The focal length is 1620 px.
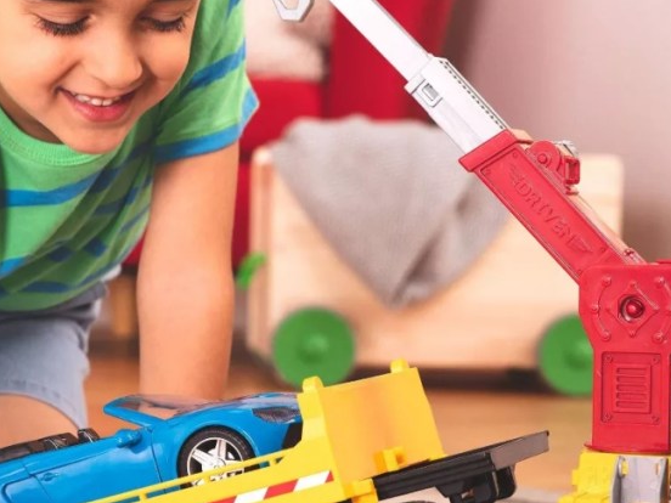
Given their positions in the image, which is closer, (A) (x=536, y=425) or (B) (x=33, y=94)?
(B) (x=33, y=94)

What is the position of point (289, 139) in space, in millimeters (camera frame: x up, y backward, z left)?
(162, -2332, 65)

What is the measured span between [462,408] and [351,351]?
0.25 metres

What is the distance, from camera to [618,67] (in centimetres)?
267

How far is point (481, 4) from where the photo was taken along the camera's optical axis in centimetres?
286

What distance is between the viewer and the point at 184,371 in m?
1.20

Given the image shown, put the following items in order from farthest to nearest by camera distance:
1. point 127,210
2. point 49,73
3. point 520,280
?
point 520,280 → point 127,210 → point 49,73

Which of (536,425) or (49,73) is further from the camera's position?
(536,425)

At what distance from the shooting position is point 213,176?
48.2 inches

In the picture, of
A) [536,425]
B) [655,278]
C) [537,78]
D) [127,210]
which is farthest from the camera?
[537,78]

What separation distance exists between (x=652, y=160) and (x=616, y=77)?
16cm

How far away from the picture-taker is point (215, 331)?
1206mm

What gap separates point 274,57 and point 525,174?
1.87 meters

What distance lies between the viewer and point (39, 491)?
951 mm

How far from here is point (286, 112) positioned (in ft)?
8.59

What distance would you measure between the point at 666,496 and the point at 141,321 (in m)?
0.52

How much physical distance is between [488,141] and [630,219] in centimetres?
181

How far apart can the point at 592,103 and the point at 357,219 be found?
627 mm

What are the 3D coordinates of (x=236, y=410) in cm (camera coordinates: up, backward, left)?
(-9, -91, 6)

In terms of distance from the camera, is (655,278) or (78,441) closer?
(655,278)

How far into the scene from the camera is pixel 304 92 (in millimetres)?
2651

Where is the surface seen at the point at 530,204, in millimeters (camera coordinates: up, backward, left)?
(25, -868, -105)

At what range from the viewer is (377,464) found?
890 mm
